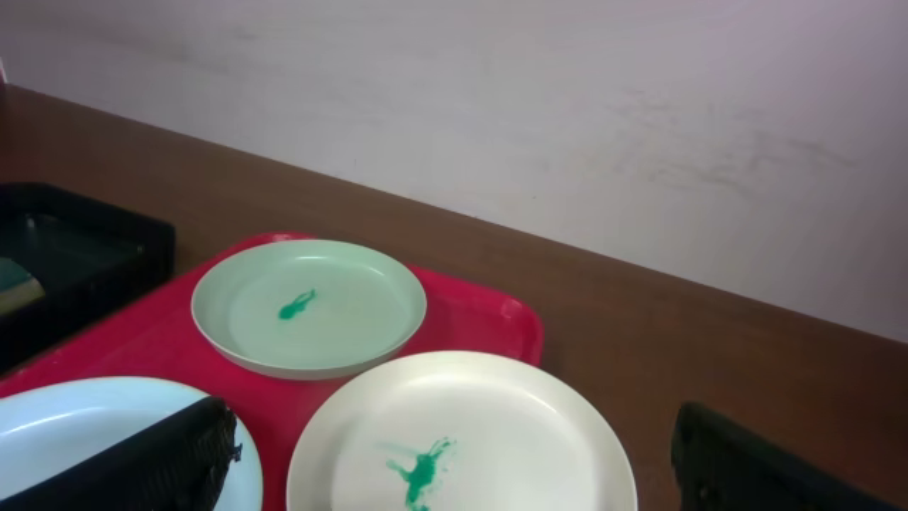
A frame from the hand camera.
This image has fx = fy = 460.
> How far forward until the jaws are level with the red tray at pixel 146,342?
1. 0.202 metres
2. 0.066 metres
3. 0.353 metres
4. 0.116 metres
1
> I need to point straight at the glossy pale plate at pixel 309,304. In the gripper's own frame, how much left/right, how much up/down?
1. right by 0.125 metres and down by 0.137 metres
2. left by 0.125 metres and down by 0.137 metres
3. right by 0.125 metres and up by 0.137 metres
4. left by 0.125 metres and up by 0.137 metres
2
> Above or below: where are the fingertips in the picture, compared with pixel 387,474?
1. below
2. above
2
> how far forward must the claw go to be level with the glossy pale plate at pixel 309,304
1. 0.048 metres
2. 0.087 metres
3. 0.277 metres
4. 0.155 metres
3
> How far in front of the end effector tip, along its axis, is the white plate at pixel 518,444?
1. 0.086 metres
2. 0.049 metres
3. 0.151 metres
3
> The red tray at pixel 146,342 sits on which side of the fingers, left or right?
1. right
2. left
2
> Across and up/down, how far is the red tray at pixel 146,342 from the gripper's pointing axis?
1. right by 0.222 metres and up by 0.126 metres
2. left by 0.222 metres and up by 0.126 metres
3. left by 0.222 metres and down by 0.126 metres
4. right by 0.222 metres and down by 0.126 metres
3
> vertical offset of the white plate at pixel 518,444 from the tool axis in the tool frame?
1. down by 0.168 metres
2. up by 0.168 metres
1
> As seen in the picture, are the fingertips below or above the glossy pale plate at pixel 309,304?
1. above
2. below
2
